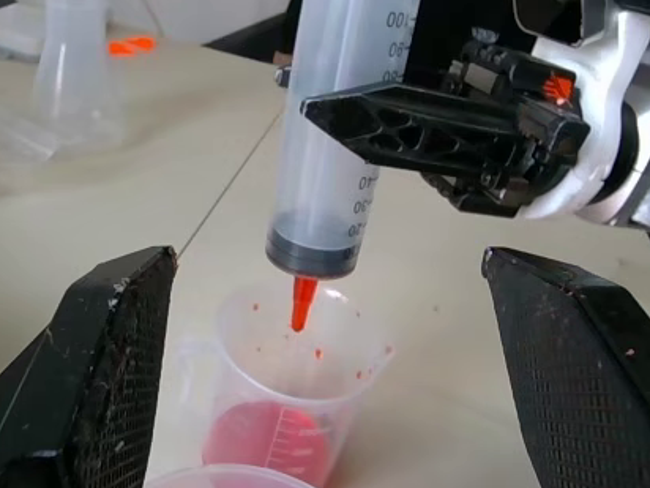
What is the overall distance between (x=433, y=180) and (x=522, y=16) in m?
0.075

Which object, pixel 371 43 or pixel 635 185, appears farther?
pixel 635 185

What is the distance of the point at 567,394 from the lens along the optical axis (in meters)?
0.079

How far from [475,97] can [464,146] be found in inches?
1.02

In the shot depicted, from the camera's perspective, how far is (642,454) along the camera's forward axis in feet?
0.215

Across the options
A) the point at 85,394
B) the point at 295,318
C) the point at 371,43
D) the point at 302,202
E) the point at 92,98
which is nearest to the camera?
the point at 85,394

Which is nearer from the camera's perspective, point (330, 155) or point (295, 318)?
point (330, 155)

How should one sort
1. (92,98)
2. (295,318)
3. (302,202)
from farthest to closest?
(92,98) → (295,318) → (302,202)

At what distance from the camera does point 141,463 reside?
3.06 inches

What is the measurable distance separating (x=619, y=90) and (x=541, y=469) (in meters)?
0.187

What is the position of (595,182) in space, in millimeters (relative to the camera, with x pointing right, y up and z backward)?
(103, 24, -244)

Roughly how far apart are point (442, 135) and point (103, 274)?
6.38 inches

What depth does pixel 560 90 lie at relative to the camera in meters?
0.235

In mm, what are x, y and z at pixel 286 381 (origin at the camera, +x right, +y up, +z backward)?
(-19, -66, -304)

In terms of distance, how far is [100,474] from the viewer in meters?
0.064

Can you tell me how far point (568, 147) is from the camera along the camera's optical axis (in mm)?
225

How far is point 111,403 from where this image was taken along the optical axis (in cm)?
6.7

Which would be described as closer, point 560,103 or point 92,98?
point 560,103

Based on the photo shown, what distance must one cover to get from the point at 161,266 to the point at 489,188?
170mm

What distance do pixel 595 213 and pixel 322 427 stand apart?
0.145 meters

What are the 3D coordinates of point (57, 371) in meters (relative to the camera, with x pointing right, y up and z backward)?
(-0.028, -0.013, -0.062)

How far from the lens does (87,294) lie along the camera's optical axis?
0.073 meters

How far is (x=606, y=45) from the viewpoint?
8.86 inches
